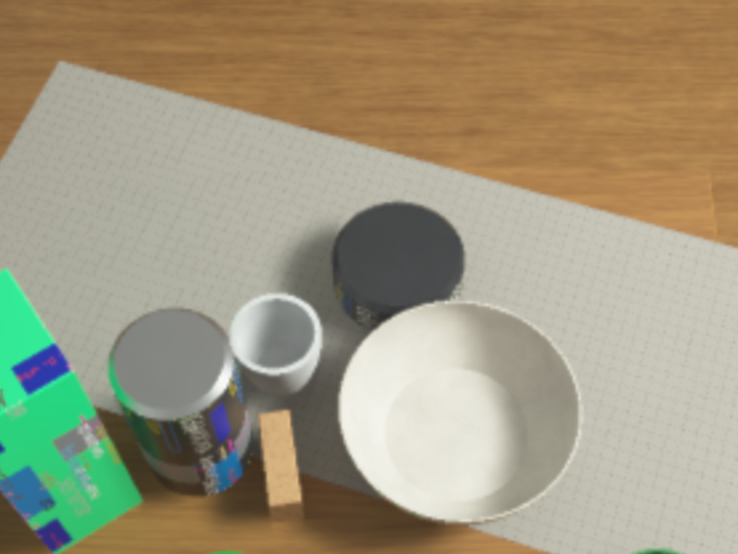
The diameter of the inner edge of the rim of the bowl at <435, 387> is 13.9 centimetres.
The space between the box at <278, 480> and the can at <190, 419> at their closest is 0.5 centimetres.
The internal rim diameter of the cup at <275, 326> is 4.7 centimetres.
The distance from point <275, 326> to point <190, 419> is 14.1 centimetres.
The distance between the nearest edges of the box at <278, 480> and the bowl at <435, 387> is 3.1 centimetres.
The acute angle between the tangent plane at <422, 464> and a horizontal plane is 0°.
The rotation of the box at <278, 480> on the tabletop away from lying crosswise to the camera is 81°.
